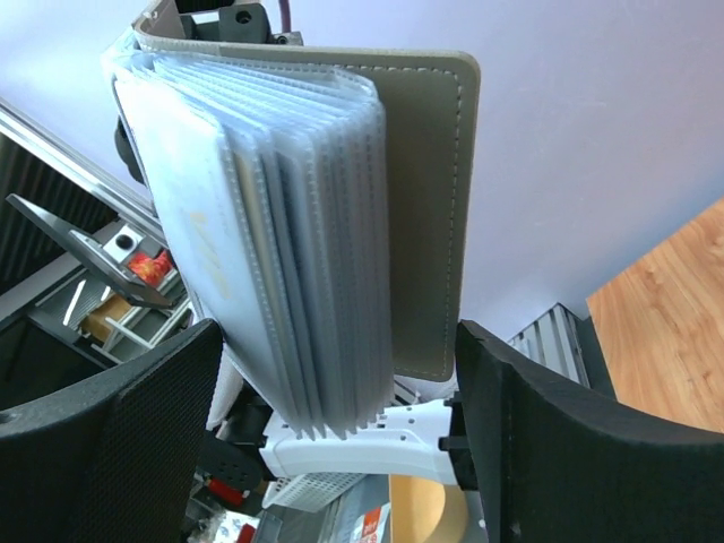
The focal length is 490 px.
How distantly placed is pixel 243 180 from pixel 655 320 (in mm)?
554

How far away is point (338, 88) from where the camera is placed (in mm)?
102

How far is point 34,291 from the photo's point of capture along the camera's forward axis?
4026 millimetres

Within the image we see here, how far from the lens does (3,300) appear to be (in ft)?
12.767

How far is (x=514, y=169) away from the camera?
0.623 meters

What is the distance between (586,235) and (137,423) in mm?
656

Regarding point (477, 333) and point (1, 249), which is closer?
point (477, 333)

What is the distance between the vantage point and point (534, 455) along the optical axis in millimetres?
84

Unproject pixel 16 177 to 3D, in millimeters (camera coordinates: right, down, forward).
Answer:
(-2342, -641, 3248)

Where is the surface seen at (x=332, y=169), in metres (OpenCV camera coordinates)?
(-0.006, -0.020, 0.095)

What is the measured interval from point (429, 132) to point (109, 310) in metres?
4.662

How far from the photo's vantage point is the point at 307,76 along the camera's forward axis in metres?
0.106

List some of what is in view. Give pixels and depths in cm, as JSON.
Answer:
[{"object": "fanned credit cards", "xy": [212, 226], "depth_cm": 11.2}]

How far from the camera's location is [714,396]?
0.416m

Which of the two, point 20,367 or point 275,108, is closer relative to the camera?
point 275,108

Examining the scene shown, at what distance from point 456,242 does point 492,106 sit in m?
0.527

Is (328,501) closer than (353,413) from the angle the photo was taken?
No

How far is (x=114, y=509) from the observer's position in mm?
84
